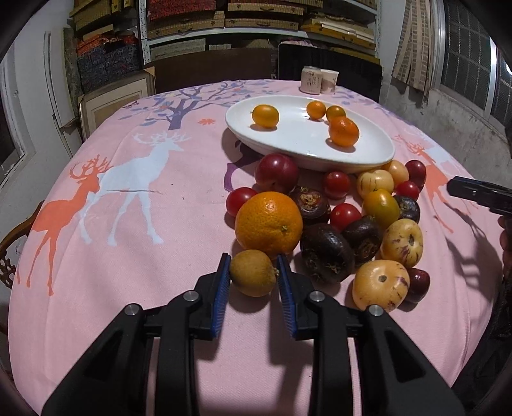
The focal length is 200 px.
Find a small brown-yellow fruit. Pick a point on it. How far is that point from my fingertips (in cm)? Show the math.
Where the fingertips would meet: at (252, 262), depth ≈ 13.1 cm
Small brown-yellow fruit: at (253, 272), depth ≈ 10.3 cm
Ahead = object depth − fingertip depth = 10.3 − 13.1 = -2.8 cm
Right of the fingertips ≈ 0.0 cm
Down from the fingertips ≈ -0.2 cm
Distance = √(ahead² + right² + down²) = √((-2.8)² + 0.0² + (-0.2)²) = 2.8 cm
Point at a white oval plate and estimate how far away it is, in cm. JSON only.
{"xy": [294, 141], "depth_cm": 25.6}
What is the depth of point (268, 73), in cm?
116.7
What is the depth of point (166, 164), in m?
0.224
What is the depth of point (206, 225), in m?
0.164
